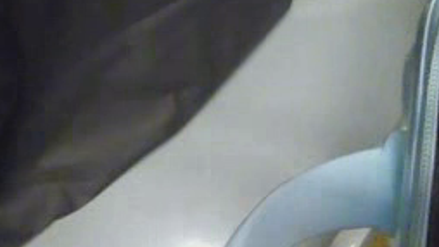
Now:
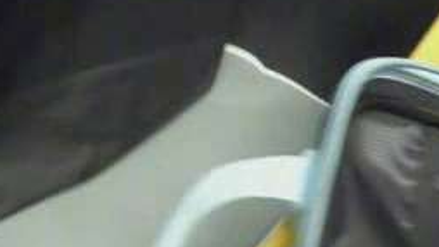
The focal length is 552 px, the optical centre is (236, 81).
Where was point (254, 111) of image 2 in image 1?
[348, 16]
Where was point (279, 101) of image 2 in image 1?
out of view
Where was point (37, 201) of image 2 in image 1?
[135, 165]
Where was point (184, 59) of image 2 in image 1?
out of view
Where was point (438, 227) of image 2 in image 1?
out of view
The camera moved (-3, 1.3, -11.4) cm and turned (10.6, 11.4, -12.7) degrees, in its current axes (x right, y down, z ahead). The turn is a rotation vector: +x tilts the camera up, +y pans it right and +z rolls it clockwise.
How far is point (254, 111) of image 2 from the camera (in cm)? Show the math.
Same point in image 1: (348, 16)
Lens distortion: too large to triangulate
Estimated depth ≈ 114.3 cm
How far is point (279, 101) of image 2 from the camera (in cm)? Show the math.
Same point in image 1: out of view, so can't triangulate
Estimated depth ≈ 117.4 cm
